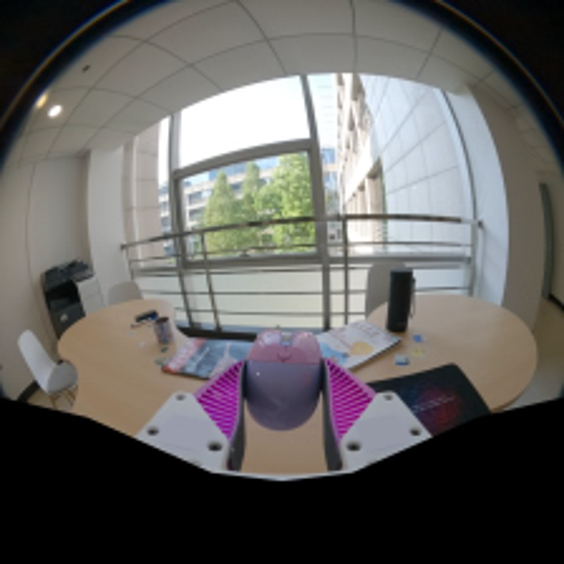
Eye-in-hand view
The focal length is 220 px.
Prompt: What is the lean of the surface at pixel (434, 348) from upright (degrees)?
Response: 90

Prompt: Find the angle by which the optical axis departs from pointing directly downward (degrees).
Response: 74

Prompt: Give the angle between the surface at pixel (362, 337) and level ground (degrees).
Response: 1

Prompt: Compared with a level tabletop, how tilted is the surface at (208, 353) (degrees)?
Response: 1

